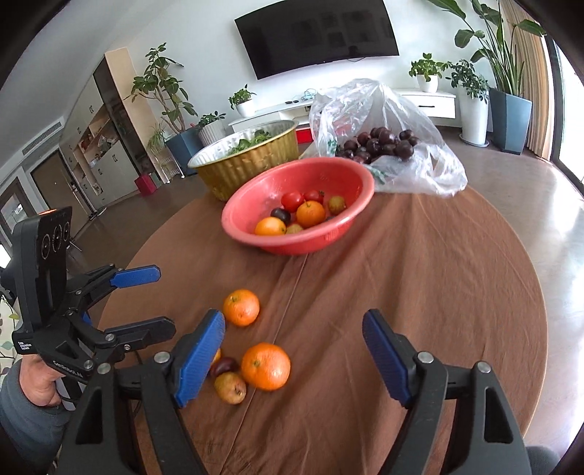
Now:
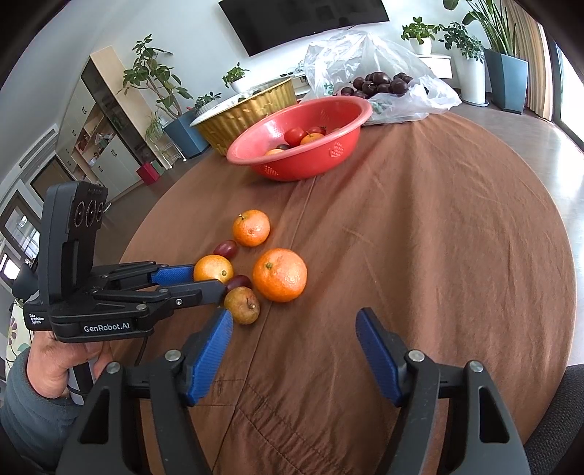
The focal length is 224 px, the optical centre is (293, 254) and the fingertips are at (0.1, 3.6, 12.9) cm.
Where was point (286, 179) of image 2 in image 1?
[279, 254]
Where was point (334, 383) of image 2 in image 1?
[306, 458]
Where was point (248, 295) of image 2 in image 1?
[235, 384]
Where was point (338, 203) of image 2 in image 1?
[327, 291]
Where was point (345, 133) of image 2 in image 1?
[342, 223]
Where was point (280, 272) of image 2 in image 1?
[266, 370]
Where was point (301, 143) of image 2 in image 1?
[297, 212]
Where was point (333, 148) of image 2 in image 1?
[329, 233]
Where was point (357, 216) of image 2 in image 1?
[344, 308]
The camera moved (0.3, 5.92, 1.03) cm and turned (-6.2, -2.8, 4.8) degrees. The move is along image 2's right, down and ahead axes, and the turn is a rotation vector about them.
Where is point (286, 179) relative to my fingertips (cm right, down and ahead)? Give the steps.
Match in image 1: (279, 254)
Lens distortion: small
Without the rotation = (279, 254) rotated by (6.2, 2.8, -4.8) degrees = (289, 230)
Parallax in y = 230 - 179 = 51 px
Pixels from centre = 230 - 254 = -24 px
Depth = (focal length * move down - pixels from centre * move ahead) / parallax = (224 * 5.92 - (-24) * 1.03) / 51 = (1326.08 - (-24.72)) / 51 = 1350.8 / 51 = 26.5 cm
Right of the camera: about -0.8 cm
Down from the camera: about -9.1 cm
Offset = (right, down, depth) - fingertips = (-0.8, -9.1, 26.5) - (0.1, 3.6, 12.9) = (-0.9, -12.7, 13.6) cm
Would the fingertips close on that exact spot? no
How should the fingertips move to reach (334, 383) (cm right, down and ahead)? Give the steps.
Match in image 1: (306, 458)
Lens distortion: too large to triangulate
Depth: about 12.0 cm
Right of the camera: about 2.6 cm
Down from the camera: about 7.9 cm
Offset = (right, down, depth) - fingertips = (2.6, 7.9, 12.0) - (0.1, 3.6, 12.9) = (2.5, 4.3, -0.9) cm
Would the fingertips close on that exact spot? no
